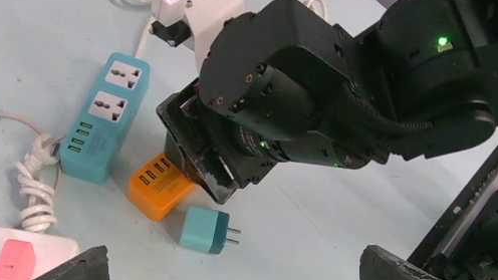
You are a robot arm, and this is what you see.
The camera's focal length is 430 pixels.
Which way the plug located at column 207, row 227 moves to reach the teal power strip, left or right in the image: left.
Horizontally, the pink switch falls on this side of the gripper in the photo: left
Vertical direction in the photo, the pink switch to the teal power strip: up.
